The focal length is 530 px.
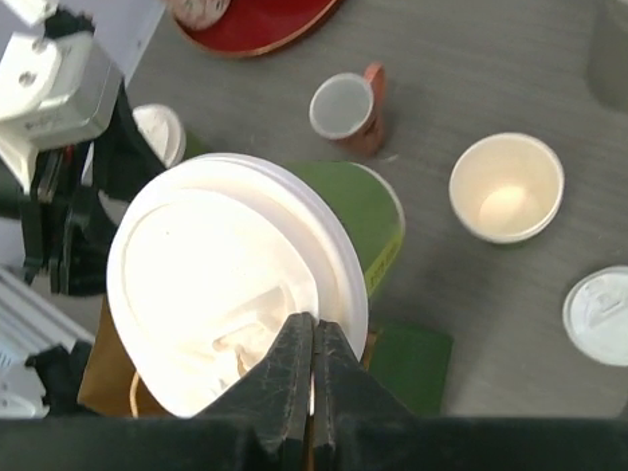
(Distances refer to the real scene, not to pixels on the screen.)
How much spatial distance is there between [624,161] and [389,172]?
238mm

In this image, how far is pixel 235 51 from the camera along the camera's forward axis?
0.715m

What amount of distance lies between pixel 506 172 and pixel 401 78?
242 millimetres

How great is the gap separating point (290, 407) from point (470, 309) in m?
0.490

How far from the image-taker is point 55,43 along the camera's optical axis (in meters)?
0.229

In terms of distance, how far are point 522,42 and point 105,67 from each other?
48.5 cm

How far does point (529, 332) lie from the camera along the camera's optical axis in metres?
0.512

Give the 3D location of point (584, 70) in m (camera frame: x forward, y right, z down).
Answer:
(0.549, 0.282, -0.172)

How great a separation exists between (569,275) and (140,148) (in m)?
0.412

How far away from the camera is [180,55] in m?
0.767

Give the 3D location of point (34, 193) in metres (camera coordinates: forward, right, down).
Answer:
(0.269, -0.142, -0.021)

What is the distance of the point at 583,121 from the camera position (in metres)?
0.538

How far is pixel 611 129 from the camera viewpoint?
20.71 inches

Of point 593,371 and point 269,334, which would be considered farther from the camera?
point 593,371

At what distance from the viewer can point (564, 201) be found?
52.7cm

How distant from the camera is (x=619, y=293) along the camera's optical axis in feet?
1.517

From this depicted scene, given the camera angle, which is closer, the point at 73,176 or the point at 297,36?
the point at 73,176

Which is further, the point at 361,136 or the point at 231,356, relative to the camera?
the point at 361,136

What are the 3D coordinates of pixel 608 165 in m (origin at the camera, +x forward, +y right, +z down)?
(0.519, 0.293, -0.069)

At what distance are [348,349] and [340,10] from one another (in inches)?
25.52

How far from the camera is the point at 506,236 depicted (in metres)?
0.424

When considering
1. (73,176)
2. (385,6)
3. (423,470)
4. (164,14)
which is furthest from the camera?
(164,14)

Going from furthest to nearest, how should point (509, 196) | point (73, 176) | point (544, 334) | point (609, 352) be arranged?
point (544, 334), point (609, 352), point (509, 196), point (73, 176)
